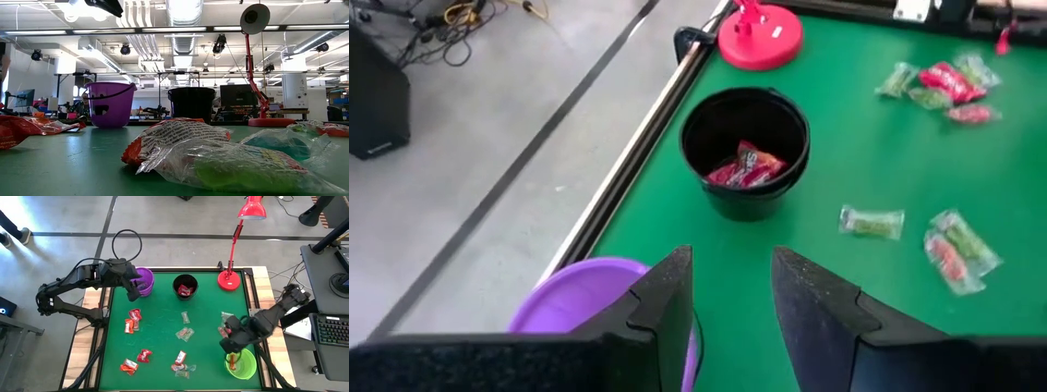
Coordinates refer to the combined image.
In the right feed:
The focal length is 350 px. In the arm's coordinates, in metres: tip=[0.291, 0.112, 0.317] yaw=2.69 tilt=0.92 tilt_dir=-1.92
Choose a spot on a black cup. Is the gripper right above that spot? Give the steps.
Black cup: pixel (746, 169)
Spot straight below the gripper: (751, 375)
Gap right in the picture ≈ 0.011 m
Gap up in the picture ≈ 0.242 m
Picture right, in the arm's axes = (cos(yaw), sin(yaw)) = (cos(2.69), sin(2.69)) = (-0.900, 0.436)
Picture up, in the arm's axes = (-sin(yaw), cos(yaw)) = (-0.436, -0.900)
Move = gap right × picture right + gap up × picture up = 0.011 × (-0.900, 0.436) + 0.242 × (-0.436, -0.900) = (-0.115, -0.213) m
Target = tip + move = (0.291, 0.112) + (-0.115, -0.213) = (0.176, -0.101) m
Length of the move = √((-0.115)² + (-0.213)²) = 0.242 m
Lined up (within 0.02 m)? 0.242 ≥ 0.02, so no
